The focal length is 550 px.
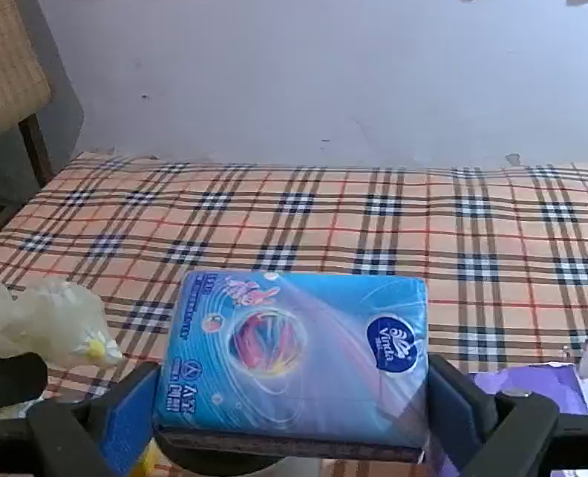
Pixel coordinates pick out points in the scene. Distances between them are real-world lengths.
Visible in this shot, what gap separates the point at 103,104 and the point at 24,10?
1.021ft

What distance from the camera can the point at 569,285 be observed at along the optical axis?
46.7cm

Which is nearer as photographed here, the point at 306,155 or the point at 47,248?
the point at 47,248

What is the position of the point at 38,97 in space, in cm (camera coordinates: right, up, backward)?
(-51.7, 28.7, -101.9)

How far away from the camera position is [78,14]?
1103 mm

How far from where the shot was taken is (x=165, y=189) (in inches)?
26.84

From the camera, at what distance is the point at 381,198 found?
61.3cm

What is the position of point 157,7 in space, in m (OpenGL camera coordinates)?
(-0.281, 0.478, -1.057)

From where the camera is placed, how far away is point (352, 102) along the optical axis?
1.079 m

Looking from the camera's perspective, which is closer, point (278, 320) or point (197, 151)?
point (278, 320)

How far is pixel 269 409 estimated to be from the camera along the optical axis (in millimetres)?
121

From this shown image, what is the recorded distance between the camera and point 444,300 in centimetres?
47.1

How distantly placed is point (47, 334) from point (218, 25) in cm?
99.4

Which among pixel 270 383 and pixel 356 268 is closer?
pixel 270 383

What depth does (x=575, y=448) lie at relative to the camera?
0.081 meters

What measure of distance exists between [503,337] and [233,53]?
848mm

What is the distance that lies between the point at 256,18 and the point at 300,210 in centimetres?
58.4
